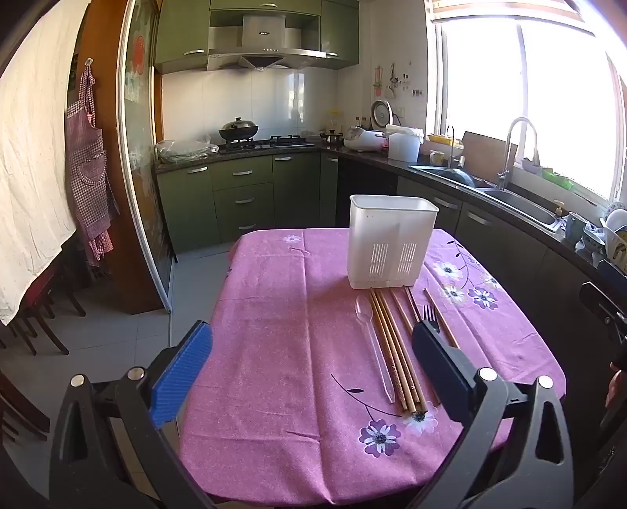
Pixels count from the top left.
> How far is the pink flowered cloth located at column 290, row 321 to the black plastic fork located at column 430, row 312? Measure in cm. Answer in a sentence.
The real-world distance between the pink flowered cloth located at column 290, row 321 and the black plastic fork located at column 430, row 312 is approximately 23 centimeters.
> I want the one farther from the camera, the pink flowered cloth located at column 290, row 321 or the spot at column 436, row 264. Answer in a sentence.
From the camera's viewpoint, the farther of the pink flowered cloth located at column 290, row 321 and the spot at column 436, row 264 is the spot at column 436, row 264.
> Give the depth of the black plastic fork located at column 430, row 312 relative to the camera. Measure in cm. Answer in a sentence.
Relative to the camera, the black plastic fork located at column 430, row 312 sits at a depth of 36 centimeters.
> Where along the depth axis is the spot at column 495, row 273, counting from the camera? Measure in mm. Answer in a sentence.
The distance from the camera to the spot at column 495, row 273 is 719 millimeters.
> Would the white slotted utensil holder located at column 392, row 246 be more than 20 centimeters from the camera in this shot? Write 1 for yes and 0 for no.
1
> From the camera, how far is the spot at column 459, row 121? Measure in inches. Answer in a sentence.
The range from the camera to the spot at column 459, row 121 is 50 inches.
